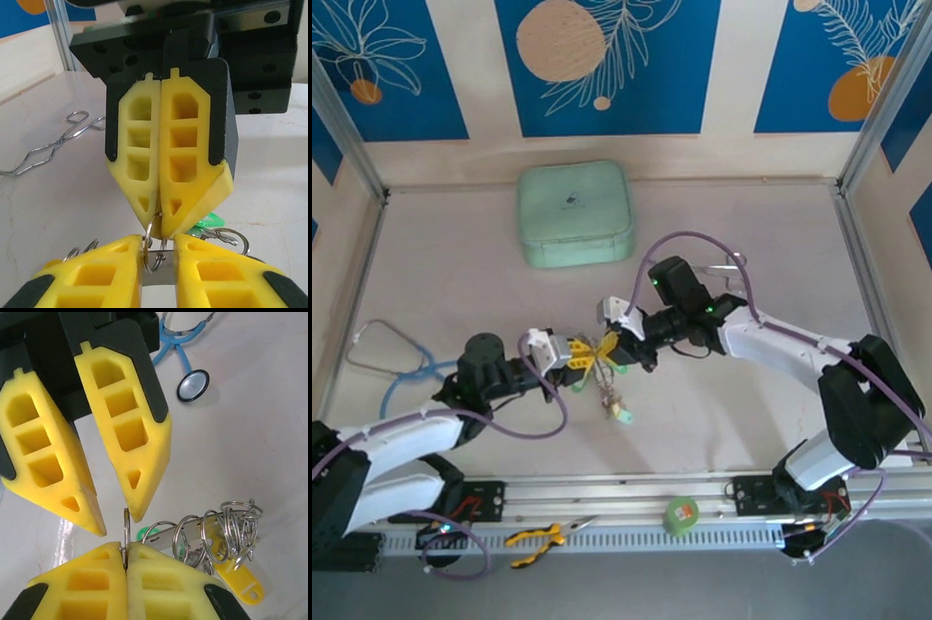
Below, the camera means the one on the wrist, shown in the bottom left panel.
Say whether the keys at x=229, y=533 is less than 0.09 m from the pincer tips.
no
